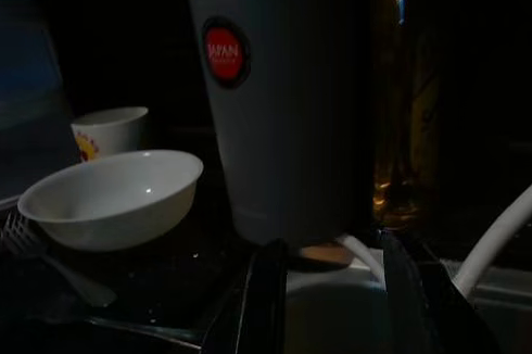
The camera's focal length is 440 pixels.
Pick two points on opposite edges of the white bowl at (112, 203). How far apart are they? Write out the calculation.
Actual size ~ 12.4 cm
Opposite edges: (36, 221), (194, 184)
Apparent size = sqrt((194 - 36)**2 + (221 - 184)**2) = 162 px
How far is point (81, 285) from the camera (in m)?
0.33
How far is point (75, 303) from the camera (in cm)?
30.7
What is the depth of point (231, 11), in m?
0.29
